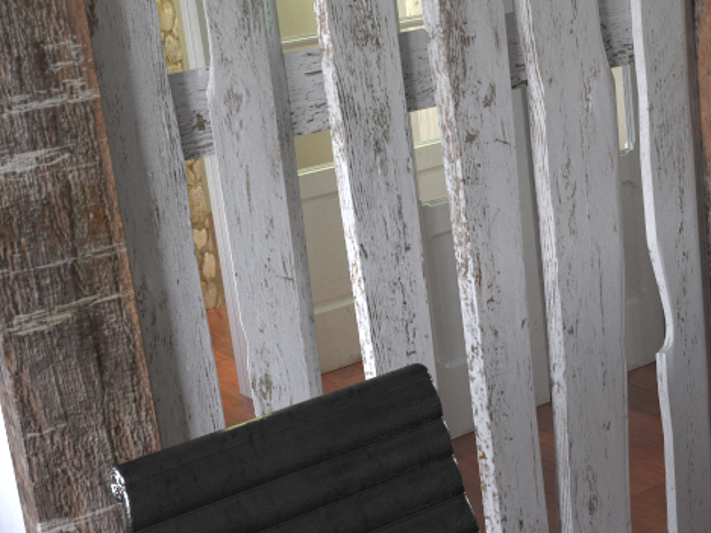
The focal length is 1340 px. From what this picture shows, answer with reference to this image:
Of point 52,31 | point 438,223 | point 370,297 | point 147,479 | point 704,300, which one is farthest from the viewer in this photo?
point 438,223

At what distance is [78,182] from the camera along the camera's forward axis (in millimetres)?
1679

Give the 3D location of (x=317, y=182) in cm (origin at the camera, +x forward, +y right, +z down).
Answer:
(468, -13, -29)

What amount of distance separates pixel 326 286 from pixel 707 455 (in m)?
2.46

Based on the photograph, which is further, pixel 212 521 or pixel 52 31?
pixel 52 31

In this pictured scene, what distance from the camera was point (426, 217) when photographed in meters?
3.90

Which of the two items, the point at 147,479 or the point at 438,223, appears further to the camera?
the point at 438,223

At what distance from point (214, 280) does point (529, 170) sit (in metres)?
2.09

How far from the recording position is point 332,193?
15.5ft

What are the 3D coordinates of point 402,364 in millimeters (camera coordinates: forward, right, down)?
(2046, 72, 149)

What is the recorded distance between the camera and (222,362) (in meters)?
5.10

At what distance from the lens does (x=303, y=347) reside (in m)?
1.95

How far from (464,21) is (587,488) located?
0.84 m

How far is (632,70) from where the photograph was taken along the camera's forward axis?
4.25 metres

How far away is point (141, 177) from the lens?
177 centimetres

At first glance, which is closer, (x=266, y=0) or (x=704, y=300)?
(x=266, y=0)

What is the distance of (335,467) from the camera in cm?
159

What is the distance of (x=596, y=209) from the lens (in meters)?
2.21

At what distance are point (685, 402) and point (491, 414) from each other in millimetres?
447

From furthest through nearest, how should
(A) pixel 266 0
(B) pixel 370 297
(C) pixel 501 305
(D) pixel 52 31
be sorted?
(C) pixel 501 305, (B) pixel 370 297, (A) pixel 266 0, (D) pixel 52 31

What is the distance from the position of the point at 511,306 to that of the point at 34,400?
799 millimetres

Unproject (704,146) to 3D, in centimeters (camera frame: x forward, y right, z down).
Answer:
(234, 61, -21)

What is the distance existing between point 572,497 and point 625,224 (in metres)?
2.20
